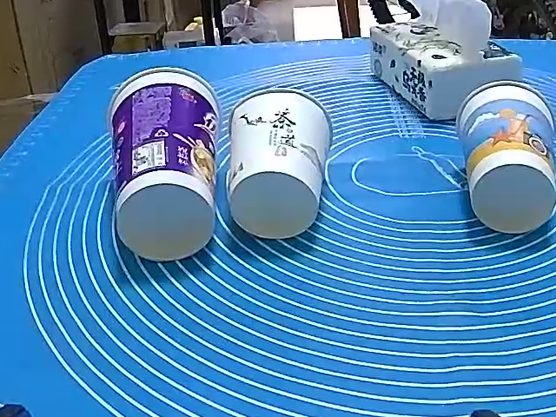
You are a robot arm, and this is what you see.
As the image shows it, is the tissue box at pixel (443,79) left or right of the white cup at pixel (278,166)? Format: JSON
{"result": "right"}

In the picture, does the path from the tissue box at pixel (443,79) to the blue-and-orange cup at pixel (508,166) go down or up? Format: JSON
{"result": "down"}

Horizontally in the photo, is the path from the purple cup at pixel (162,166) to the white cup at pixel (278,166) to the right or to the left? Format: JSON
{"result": "right"}

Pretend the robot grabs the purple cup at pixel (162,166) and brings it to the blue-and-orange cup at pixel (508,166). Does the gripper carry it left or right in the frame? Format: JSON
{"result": "right"}

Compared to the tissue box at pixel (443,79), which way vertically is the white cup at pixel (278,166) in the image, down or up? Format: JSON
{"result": "down"}

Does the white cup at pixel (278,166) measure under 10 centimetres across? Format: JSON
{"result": true}

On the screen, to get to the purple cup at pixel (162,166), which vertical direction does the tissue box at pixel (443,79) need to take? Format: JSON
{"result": "down"}

